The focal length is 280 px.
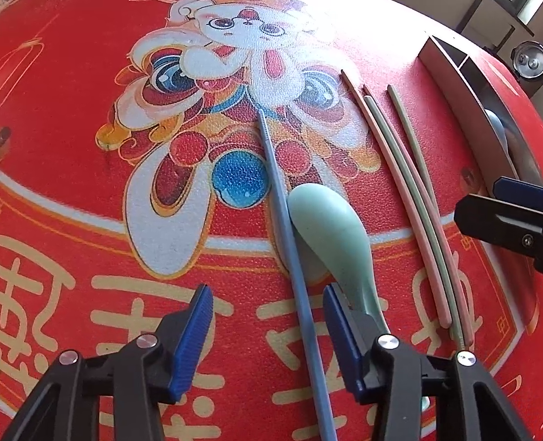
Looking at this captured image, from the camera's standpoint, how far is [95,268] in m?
0.122

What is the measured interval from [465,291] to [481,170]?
0.448 ft

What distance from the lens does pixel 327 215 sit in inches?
5.47

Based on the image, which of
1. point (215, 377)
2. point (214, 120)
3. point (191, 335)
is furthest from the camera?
point (214, 120)

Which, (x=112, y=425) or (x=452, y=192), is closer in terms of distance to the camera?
(x=112, y=425)

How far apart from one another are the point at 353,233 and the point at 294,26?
25.2 centimetres

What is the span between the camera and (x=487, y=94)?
26.1 centimetres

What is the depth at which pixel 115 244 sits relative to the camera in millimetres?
130

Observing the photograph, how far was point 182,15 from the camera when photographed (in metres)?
0.231

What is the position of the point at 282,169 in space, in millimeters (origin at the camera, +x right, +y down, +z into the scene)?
(7, -31, 169)

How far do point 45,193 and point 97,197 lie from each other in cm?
4.1

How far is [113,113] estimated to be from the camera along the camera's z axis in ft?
0.533

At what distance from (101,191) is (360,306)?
0.515 feet

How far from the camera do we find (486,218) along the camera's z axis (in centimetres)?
9.4

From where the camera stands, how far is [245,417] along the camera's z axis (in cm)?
10.8

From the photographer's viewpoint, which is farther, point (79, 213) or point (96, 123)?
point (96, 123)

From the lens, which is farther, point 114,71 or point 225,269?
point 114,71

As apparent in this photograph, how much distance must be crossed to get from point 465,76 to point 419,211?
12.07 inches

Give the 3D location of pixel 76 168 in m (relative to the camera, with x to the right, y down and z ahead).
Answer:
(-0.122, -0.032, 0.141)

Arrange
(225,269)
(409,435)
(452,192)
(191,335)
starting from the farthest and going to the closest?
1. (452,192)
2. (225,269)
3. (191,335)
4. (409,435)

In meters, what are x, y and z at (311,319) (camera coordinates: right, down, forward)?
(0.020, 0.049, 0.130)

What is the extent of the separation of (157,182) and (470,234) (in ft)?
0.542

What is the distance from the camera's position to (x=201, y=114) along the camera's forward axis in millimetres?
174
